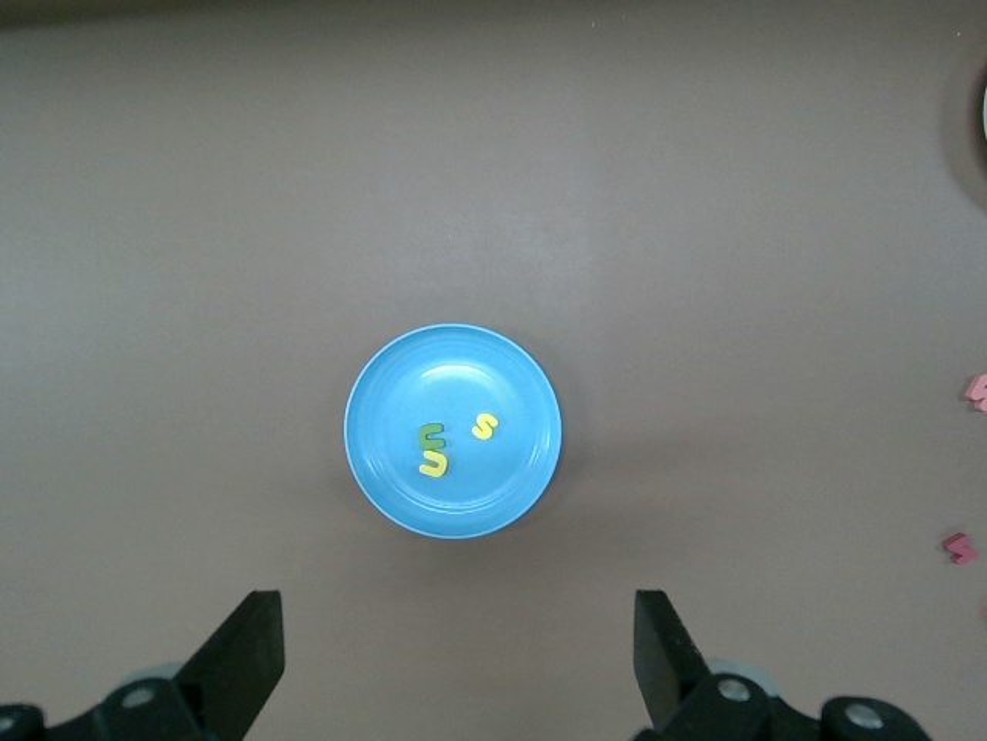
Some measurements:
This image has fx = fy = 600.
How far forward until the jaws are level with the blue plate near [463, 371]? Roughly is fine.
The blue plate near [463, 371] is 40 cm ahead.
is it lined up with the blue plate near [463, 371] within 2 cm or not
nope
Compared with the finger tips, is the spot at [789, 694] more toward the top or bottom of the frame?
The spot at [789, 694] is closer to the bottom edge than the finger tips.
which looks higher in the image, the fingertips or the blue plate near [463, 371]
The blue plate near [463, 371] is higher in the image.
